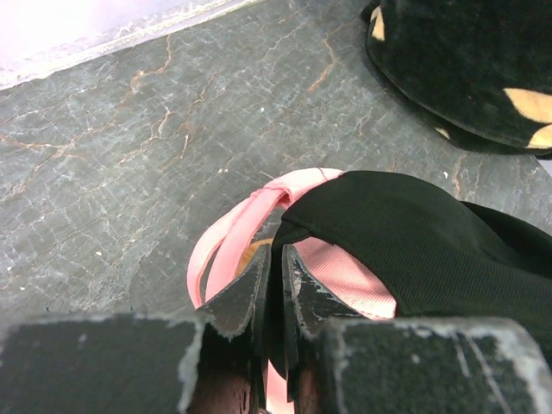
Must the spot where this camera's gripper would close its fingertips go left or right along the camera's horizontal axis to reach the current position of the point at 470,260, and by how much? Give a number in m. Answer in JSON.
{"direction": "right", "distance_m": 0.078}

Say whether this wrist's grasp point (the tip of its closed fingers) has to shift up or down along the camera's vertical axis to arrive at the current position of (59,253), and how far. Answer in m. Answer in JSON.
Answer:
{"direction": "down", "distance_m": 0.029}

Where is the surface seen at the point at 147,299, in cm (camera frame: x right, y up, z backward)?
(-14.0, -9.7, -34.8)

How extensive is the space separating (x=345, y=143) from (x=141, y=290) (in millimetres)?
321

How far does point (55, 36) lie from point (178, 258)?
0.28 metres

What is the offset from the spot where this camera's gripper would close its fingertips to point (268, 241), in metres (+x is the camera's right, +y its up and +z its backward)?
(-0.012, -0.021, -0.244)

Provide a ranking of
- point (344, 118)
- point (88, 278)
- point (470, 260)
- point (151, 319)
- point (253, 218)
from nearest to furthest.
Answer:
1. point (151, 319)
2. point (470, 260)
3. point (253, 218)
4. point (88, 278)
5. point (344, 118)

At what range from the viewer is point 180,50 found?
0.46 metres

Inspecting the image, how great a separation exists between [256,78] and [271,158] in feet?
0.41

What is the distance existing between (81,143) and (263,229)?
0.759ft

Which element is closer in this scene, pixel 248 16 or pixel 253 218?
pixel 253 218

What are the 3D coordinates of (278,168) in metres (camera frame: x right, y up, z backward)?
(-0.004, 0.049, -0.436)

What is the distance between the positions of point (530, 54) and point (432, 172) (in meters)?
0.18

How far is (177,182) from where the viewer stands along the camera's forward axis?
0.40 meters

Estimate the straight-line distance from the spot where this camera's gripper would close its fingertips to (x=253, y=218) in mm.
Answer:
27

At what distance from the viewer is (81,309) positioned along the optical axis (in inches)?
13.00

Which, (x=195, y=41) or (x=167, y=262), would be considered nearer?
(x=167, y=262)

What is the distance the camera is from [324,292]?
89mm

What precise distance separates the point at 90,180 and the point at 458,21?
0.45 m

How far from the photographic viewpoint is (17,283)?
12.74 inches

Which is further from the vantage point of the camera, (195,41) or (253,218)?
(195,41)

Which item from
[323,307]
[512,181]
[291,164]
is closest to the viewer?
[323,307]

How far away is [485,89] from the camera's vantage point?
16.06 inches

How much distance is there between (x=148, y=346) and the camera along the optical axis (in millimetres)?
31

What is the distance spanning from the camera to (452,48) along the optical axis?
15.53 inches

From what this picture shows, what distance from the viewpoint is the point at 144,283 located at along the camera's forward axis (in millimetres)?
352

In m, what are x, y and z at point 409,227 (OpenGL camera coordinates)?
(0.054, -0.009, -0.143)
